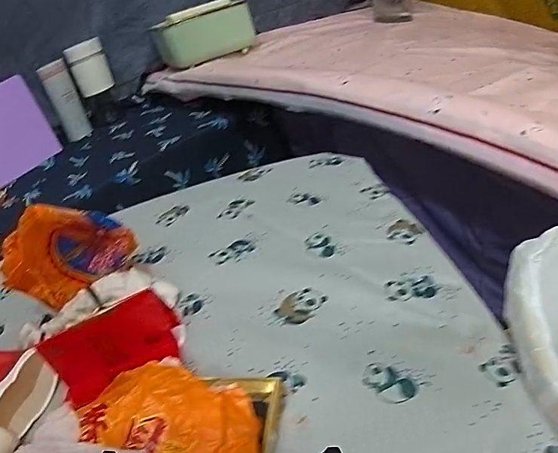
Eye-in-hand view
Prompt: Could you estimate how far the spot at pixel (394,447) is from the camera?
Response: Estimated at 21.2 cm.

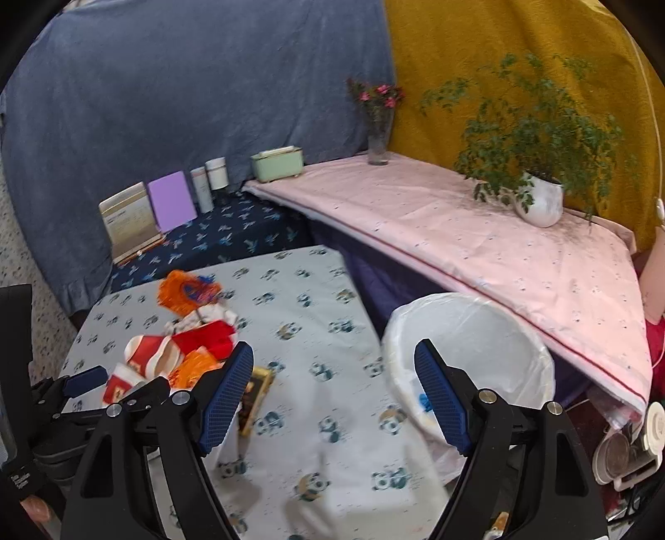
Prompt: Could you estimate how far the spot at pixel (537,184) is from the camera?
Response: Estimated at 48.3 cm.

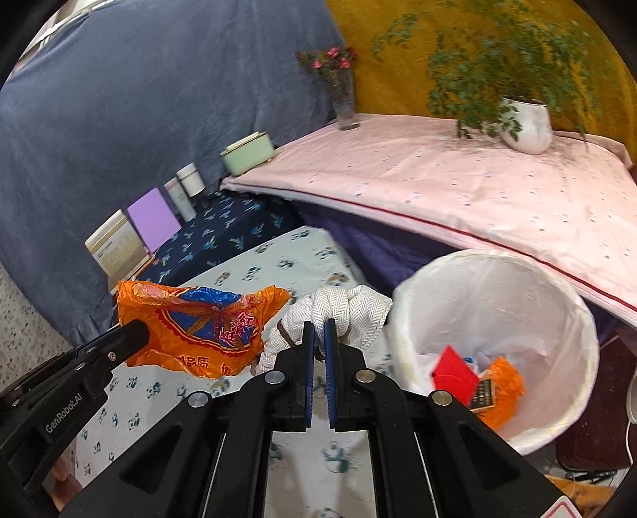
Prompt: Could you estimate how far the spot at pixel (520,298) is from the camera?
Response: Estimated at 26.7 cm.

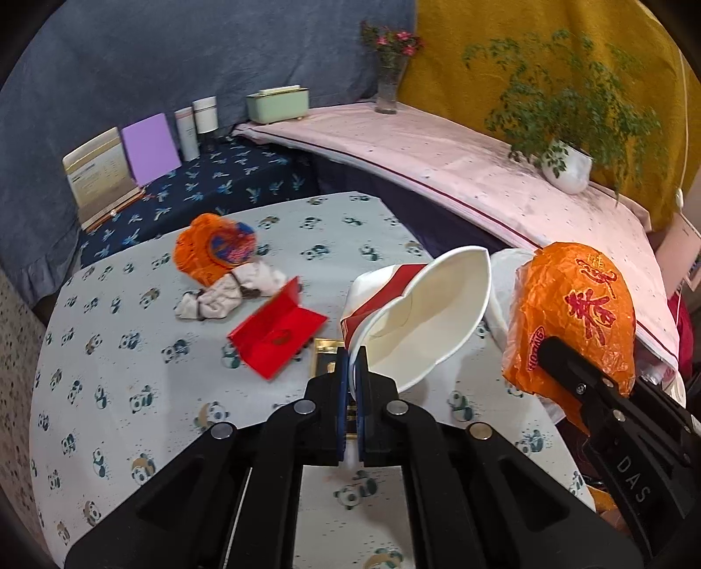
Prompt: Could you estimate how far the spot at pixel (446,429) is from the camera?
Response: Estimated at 7.1 cm.

